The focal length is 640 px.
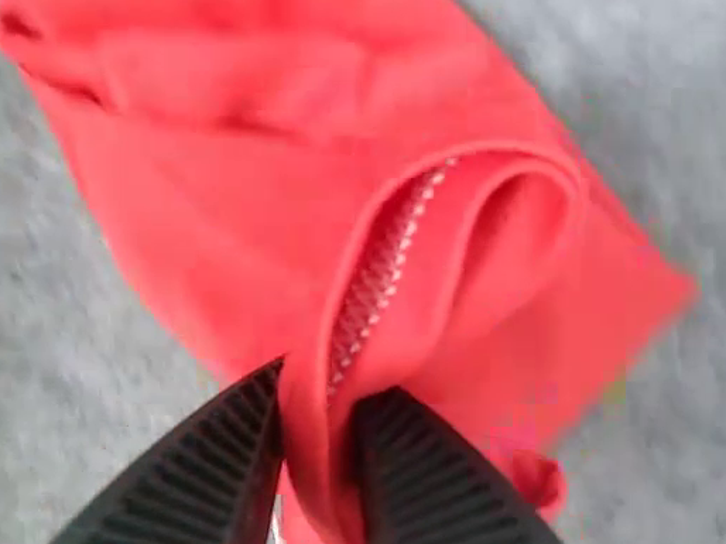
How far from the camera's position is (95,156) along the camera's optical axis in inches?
6.54

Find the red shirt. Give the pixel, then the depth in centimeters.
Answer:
[257,142], 16.9 centimeters

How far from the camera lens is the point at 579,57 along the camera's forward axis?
7.05 inches

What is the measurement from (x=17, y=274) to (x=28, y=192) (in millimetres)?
27

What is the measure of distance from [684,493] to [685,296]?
0.080 metres

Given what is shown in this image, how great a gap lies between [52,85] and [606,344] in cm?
17.2

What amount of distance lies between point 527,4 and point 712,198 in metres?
0.083

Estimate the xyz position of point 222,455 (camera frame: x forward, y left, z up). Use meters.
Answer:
(0.099, 0.022, -0.028)

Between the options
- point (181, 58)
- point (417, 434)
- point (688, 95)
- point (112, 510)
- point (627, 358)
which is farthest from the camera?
point (627, 358)

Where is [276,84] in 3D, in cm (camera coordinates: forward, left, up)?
(16.6, 2.3, 4.9)

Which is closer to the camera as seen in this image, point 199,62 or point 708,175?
point 199,62

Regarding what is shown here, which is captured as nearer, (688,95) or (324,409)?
(324,409)

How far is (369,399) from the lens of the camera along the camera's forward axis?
0.403 feet

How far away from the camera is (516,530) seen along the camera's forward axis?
0.085 metres

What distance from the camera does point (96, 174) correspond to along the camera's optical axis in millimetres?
168

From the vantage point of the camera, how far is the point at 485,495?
0.092 meters

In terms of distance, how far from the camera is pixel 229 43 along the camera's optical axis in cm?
16.2

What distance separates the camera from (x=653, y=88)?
7.19 inches
